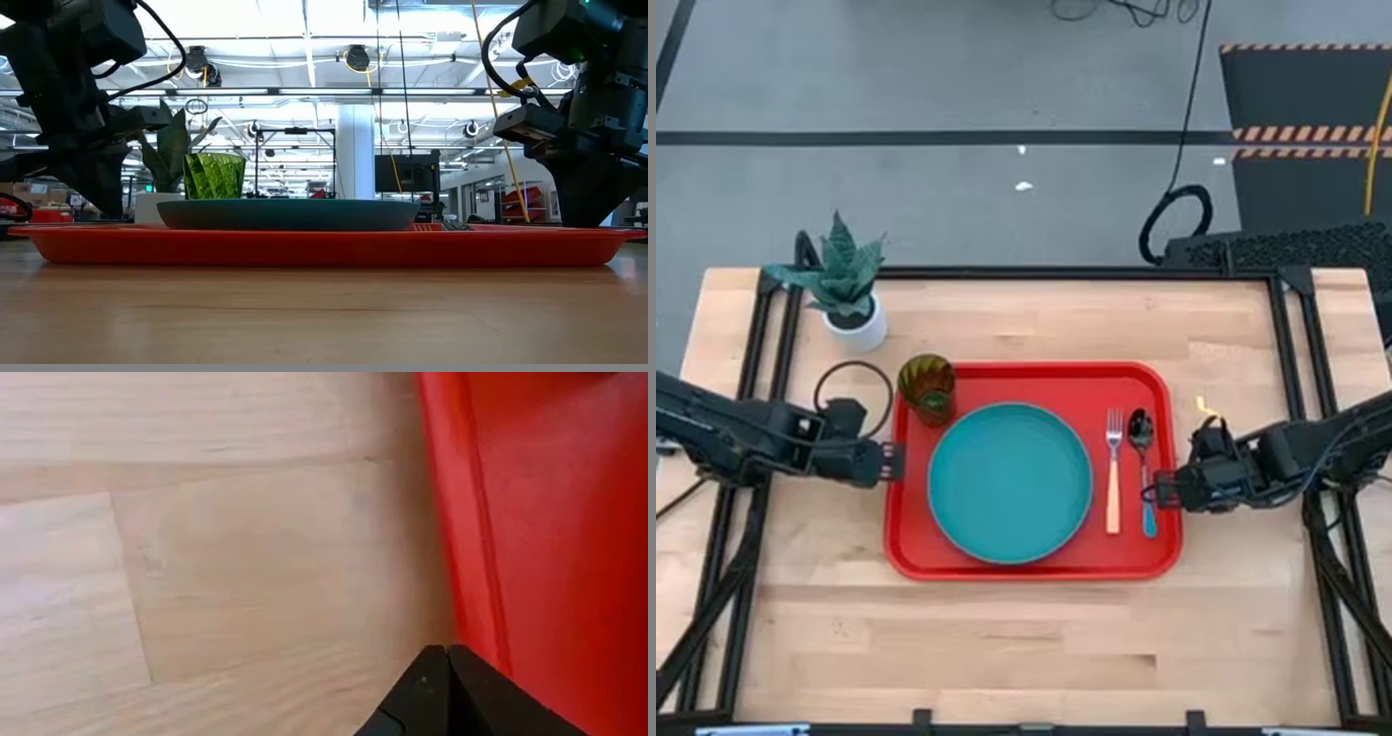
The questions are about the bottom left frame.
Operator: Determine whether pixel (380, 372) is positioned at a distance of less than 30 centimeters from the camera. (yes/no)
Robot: yes
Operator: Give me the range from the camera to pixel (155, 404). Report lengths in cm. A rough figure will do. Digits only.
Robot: 12
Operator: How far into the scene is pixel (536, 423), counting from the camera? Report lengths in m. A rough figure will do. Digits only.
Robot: 0.13
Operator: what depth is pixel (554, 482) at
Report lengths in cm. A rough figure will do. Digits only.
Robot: 14
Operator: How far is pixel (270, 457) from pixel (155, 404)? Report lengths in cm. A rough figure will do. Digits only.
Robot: 3
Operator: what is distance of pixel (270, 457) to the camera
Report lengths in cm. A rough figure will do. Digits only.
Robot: 13
